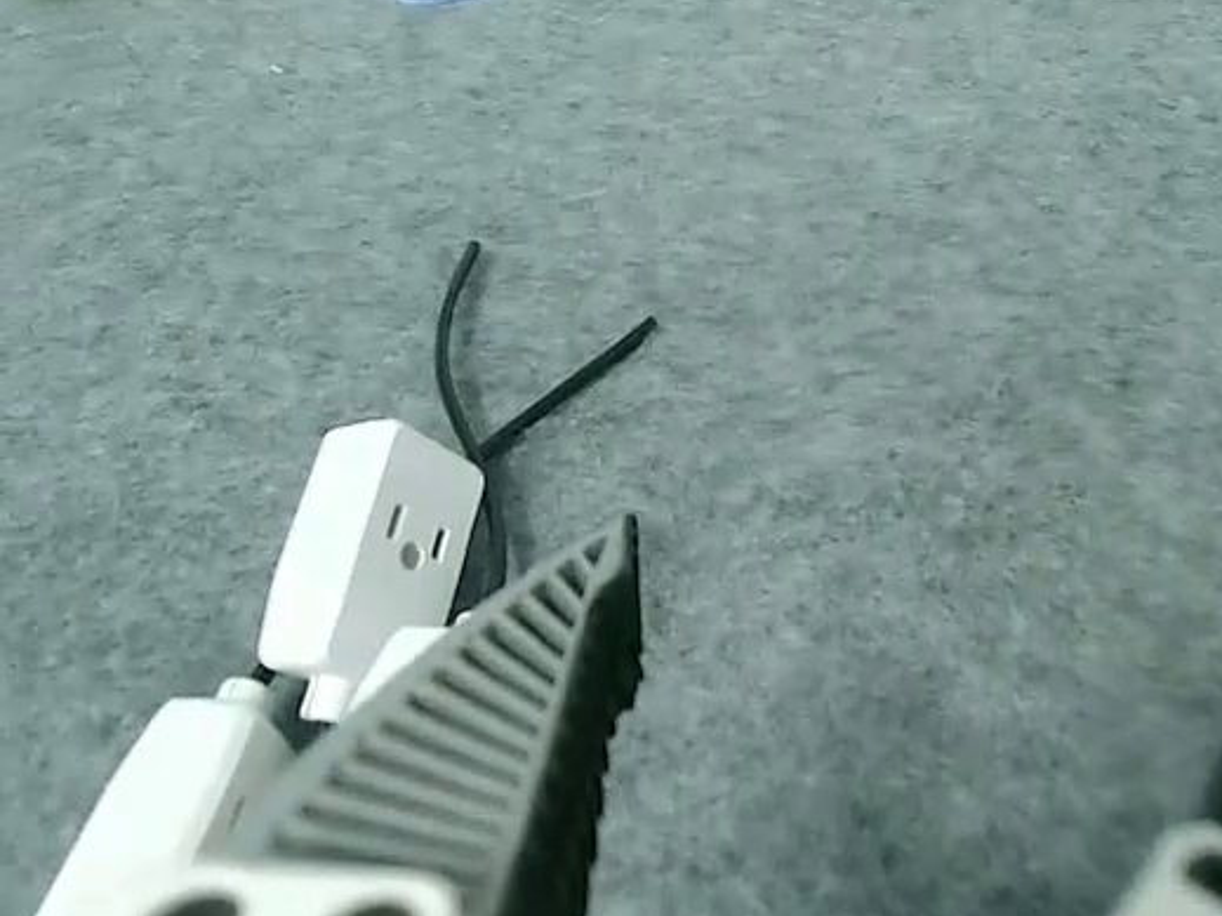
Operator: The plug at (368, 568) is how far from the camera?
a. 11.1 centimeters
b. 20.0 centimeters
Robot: b. 20.0 centimeters
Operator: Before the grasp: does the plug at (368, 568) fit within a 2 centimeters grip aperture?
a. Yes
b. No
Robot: b. No
